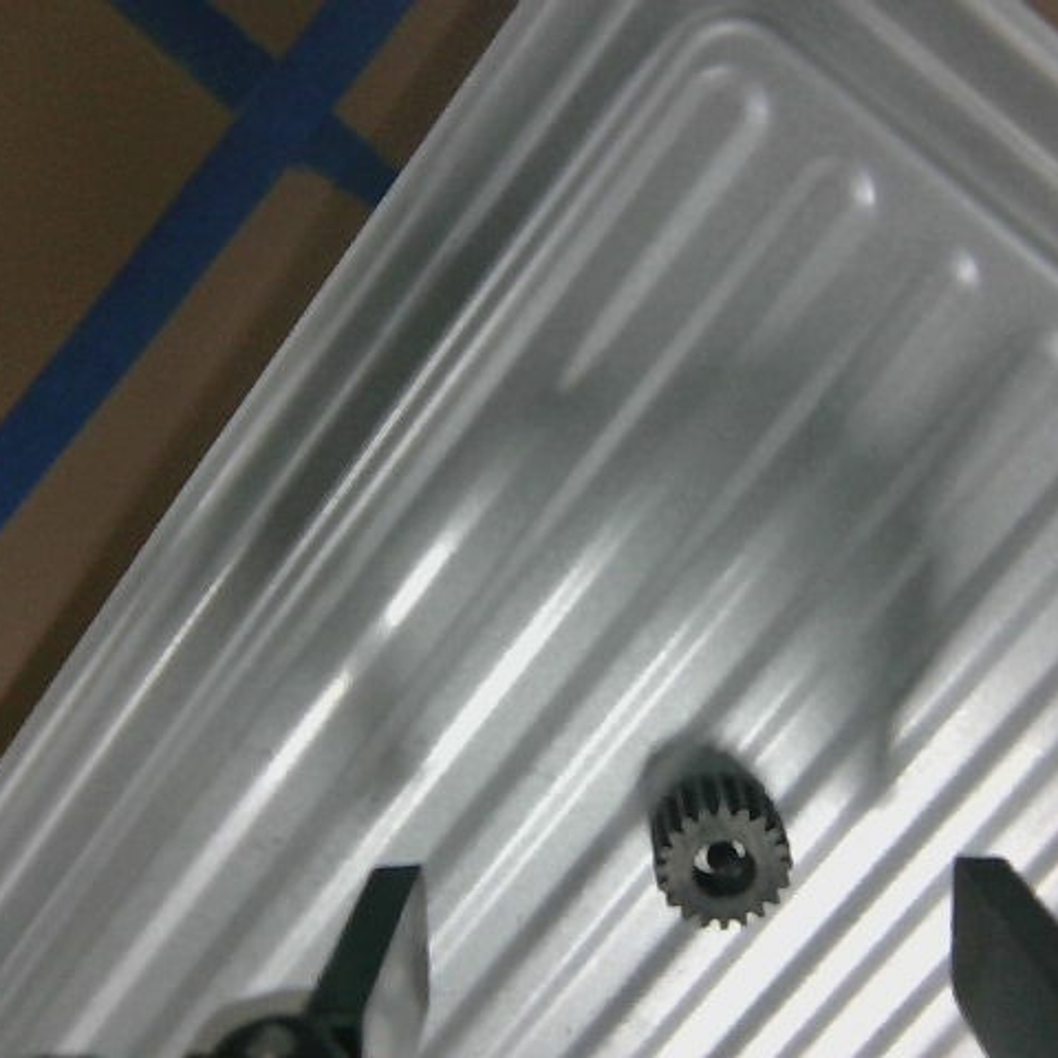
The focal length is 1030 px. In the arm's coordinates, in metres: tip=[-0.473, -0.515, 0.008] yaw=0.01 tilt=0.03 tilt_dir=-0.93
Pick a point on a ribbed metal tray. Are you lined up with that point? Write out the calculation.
Ribbed metal tray: at (796, 386)
Going straight down, the gripper lands at: (683, 898)
Gap right in the picture ≈ 0.019 m
Gap up in the picture ≈ 0.079 m
Picture right, in the arm's axes = (cos(yaw), sin(yaw)) = (cos(0.01), sin(0.01)) = (1.000, 0.010)
Picture up, in the arm's axes = (-sin(yaw), cos(yaw)) = (-0.010, 1.000)
Move = gap right × picture right + gap up × picture up = 0.019 × (1.000, 0.010) + 0.079 × (-0.010, 1.000) = (0.018, 0.079) m
Goal = tip + move = (-0.473, -0.515) + (0.018, 0.079) = (-0.455, -0.436) m
Length of the move = √(0.018² + 0.079²) = 0.081 m
Lined up (within 0.02 m)? 0.081 ≥ 0.02, so no
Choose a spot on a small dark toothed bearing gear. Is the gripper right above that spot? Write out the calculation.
Small dark toothed bearing gear: at (719, 836)
Going straight down, the gripper lands at: (683, 898)
Gap right in the picture ≈ 0.005 m
Gap up in the picture ≈ 0.011 m
Picture right, in the arm's axes = (cos(yaw), sin(yaw)) = (cos(0.01), sin(0.01)) = (1.000, 0.010)
Picture up, in the arm's axes = (-sin(yaw), cos(yaw)) = (-0.010, 1.000)
Move = gap right × picture right + gap up × picture up = 0.005 × (1.000, 0.010) + 0.011 × (-0.010, 1.000) = (0.005, 0.011) m
Goal = tip + move = (-0.473, -0.515) + (0.005, 0.011) = (-0.468, -0.504) m
Length of the move = √(0.005² + 0.011²) = 0.012 m
Lined up (within 0.02 m)? 0.012 < 0.02, so yes
